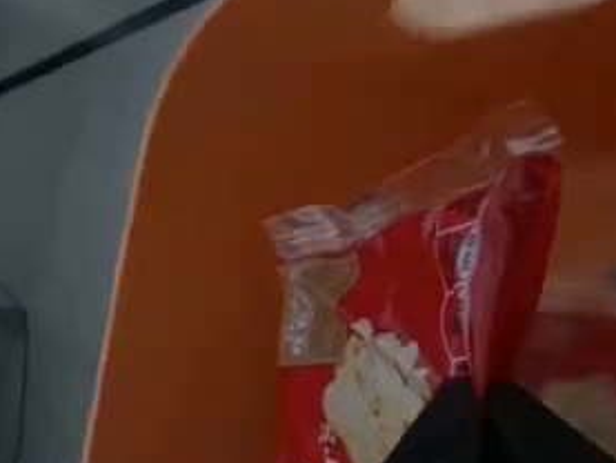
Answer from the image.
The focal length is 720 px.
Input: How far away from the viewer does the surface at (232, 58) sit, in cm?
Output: approximately 19.4 centimetres
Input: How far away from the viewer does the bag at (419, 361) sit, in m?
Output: approximately 0.116 metres
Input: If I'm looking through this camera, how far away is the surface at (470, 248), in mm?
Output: approximately 108 millimetres
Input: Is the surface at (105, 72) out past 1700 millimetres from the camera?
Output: yes
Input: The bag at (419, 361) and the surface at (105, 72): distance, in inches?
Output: approximately 92.9 inches
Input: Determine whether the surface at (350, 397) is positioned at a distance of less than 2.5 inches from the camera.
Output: no
